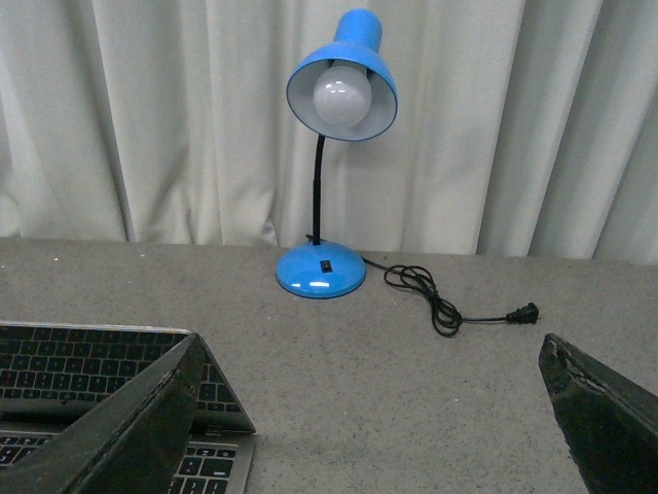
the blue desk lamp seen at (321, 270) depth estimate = 604 millimeters
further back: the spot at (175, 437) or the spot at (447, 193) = The spot at (447, 193)
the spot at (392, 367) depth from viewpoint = 475 millimeters
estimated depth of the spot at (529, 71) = 572 millimeters
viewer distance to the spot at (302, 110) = 446 millimeters
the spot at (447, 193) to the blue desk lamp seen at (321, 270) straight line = 241 millimeters
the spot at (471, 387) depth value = 450 millimeters
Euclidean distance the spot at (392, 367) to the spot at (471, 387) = 89 millimeters
